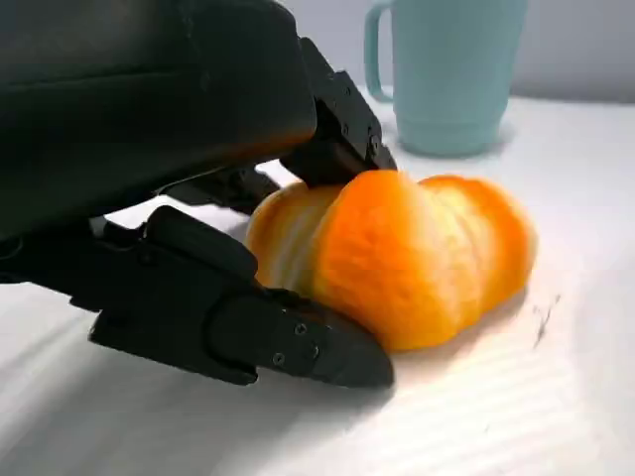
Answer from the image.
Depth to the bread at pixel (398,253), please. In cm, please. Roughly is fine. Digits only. 11
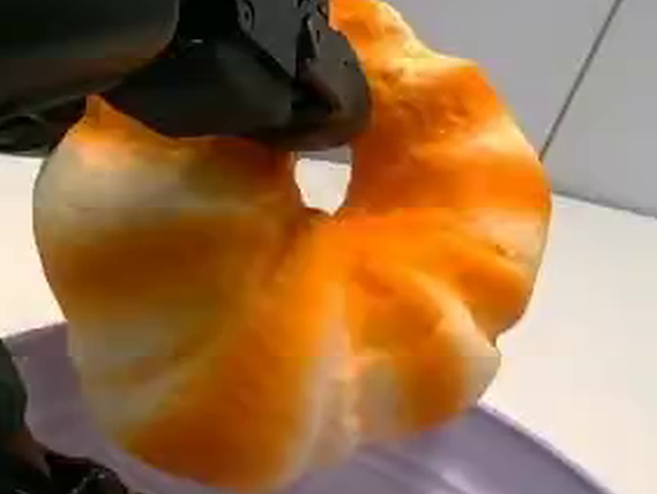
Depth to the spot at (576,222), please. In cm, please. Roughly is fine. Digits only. 45
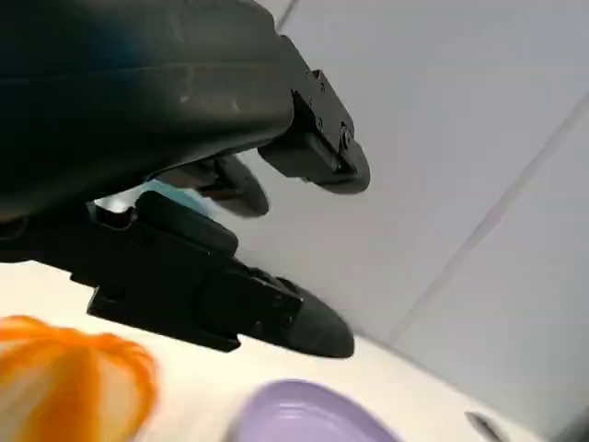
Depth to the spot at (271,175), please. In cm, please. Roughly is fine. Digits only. 54
